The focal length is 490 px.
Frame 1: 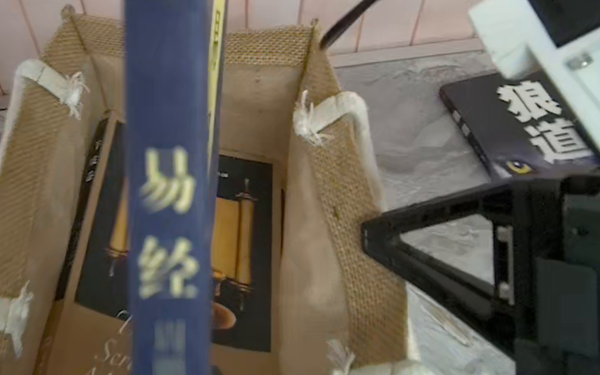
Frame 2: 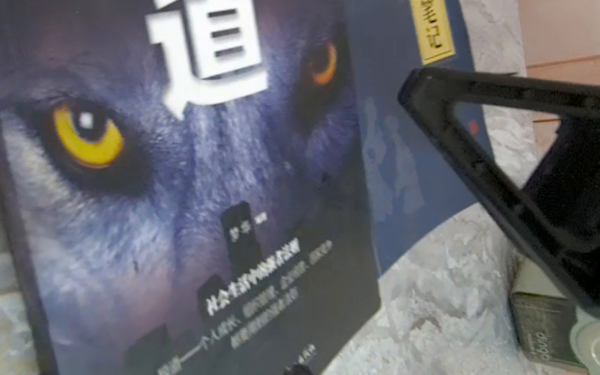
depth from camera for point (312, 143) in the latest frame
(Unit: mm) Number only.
188
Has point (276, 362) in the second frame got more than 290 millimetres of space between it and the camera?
No
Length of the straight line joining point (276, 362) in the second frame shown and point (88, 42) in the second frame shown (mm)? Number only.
114
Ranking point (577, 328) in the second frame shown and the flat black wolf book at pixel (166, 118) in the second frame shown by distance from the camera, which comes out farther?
point (577, 328) in the second frame shown
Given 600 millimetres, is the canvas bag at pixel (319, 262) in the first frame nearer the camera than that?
Yes
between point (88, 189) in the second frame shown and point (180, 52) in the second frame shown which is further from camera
point (180, 52) in the second frame shown
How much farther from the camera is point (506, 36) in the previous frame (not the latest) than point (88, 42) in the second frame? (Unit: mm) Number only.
81
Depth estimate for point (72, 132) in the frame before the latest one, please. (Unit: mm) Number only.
296
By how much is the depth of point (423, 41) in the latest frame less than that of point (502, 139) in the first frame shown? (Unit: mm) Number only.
268
